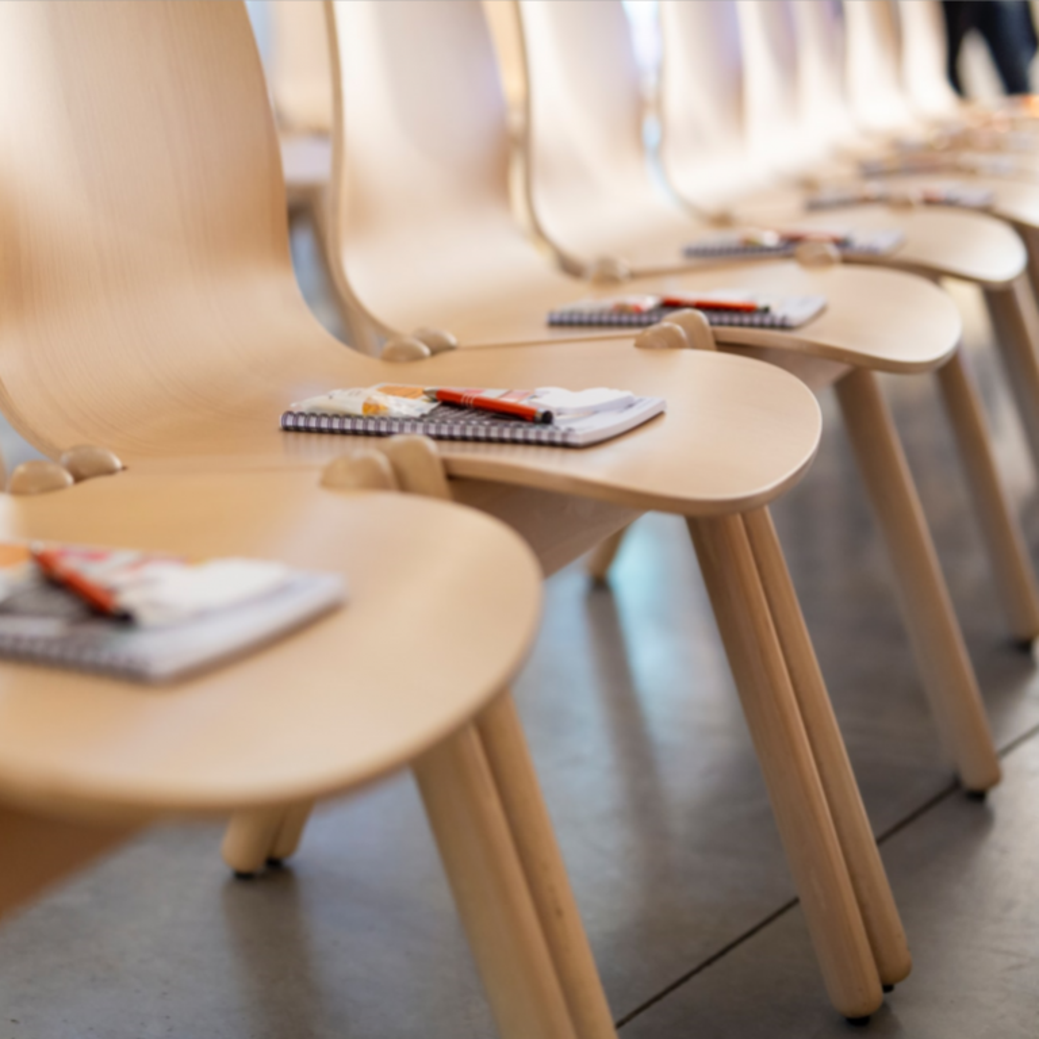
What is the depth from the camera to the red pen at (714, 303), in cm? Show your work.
Opposite edges: (660, 299), (768, 306)
True span parallel to the image plane ~ 10.0 cm
Span in the image = sqrt((768 - 660)**2 + (306 - 299)**2) = 108 px
Focal length ~ 2570 px
Depth = focal length * true span / span in the image = 2570 * 10.0 / 108 = 238.0 cm
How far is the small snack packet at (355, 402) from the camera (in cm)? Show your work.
Opposite edges: (292, 404), (437, 404)
True span parallel to the image plane ~ 11.8 cm
Span in the image = 437 - 292 = 145 px
Depth = focal length * true span / span in the image = 2570 * 11.8 / 145 = 209.1 cm
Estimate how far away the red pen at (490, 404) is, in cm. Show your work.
Opposite edges: (427, 390), (553, 417)
True span parallel to the image plane ~ 10.2 cm
Span in the image = sqrt((553 - 427)**2 + (417 - 390)**2) = 129 px
Depth = focal length * true span / span in the image = 2570 * 10.2 / 129 = 203.2 cm
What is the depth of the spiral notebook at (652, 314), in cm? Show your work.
Opposite edges: (549, 312), (821, 312)
True span parallel to the image plane ~ 25.2 cm
Span in the image = 821 - 549 = 272 px
Depth = focal length * true span / span in the image = 2570 * 25.2 / 272 = 238.1 cm
